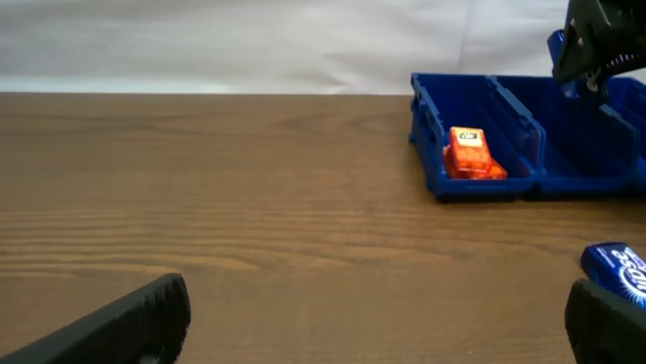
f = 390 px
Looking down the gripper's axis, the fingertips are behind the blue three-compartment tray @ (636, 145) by 29cm.
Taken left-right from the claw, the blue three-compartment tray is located 25cm right.
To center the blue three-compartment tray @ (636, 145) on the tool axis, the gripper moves 25cm right and 9cm down.
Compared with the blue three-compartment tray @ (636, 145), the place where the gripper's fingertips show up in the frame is lower.
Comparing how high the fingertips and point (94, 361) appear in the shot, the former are higher.
